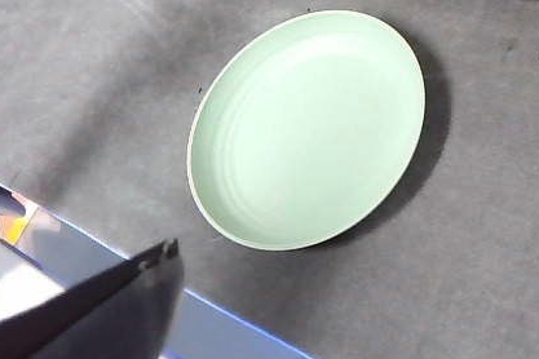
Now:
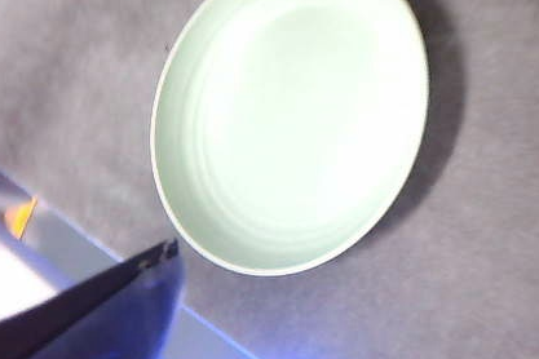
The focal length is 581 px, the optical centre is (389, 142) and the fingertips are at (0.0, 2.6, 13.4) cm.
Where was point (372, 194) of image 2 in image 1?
[374, 186]
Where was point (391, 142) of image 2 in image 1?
[393, 147]
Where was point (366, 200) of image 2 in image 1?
[368, 191]
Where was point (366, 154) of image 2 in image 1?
[371, 157]
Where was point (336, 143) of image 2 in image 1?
[346, 151]
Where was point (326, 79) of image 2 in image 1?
[340, 106]
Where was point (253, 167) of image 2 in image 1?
[274, 174]
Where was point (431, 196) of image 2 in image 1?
[423, 188]
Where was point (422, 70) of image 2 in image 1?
[420, 91]
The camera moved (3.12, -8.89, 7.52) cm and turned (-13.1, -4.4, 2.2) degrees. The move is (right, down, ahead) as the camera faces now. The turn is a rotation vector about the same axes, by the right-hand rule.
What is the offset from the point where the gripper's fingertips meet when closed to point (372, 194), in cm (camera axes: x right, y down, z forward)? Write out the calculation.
In image 1: (374, 186)
Lens distortion: small
Corrected for the turn = (374, 186) rotated by (13.1, 4.4, -2.2) degrees = (418, 52)
Disparity in y = 52 − 194 = -142 px
Pixels from centre = 52 − 142 = -90 px
Depth = (focal length × move down − pixels from centre × move ahead) ÷ disparity = (581 × (-8.89) − (-90) × 7.52) ÷ (-142) = (-5165.09 − (-676.8)) ÷ (-142) = -4488.29 ÷ (-142) = 31.6 cm
Right of the camera = (x − centre x) × depth ÷ focal length = (372 − 389) × 31.6 ÷ 581 = -0.9 cm
Down from the camera = (y − centre y) × depth ÷ focal length = (194 − 142) × 31.6 ÷ 581 = 2.8 cm
Offset = (right, down, depth) − fingertips = (-0.9, 2.8, 31.6) − (0.0, 2.6, 13.4) = (-0.9, 0.2, 18.2) cm
Would the fingertips close on that exact spot? no
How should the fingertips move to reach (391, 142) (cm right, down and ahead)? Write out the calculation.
In image 1: (393, 147)
Lens distortion: small
Corrected for the turn = (393, 147) rotated by (13.1, 4.4, -2.2) degrees = (436, 11)
Disparity in y = 11 − 142 = -131 px
Pixels from centre = 11 − 142 = -131 px
Depth = (focal length × move down − pixels from centre × move ahead) ÷ disparity = (581 × (-8.89) − (-131) × 7.52) ÷ (-131) = (-5165.09 − (-985.12)) ÷ (-131) = -4179.97 ÷ (-131) = 31.9 cm
Right of the camera = (x − centre x) × depth ÷ focal length = (391 − 389) × 31.9 ÷ 581 = 0.1 cm
Down from the camera = (y − centre y) × depth ÷ focal length = (142 − 142) × 31.9 ÷ 581 = 0.0 cm
Offset = (right, down, depth) − fingertips = (0.1, 0.0, 31.9) − (0.0, 2.6, 13.4) = (0.1, -2.6, 18.5) cm
Would the fingertips close on that exact spot? no
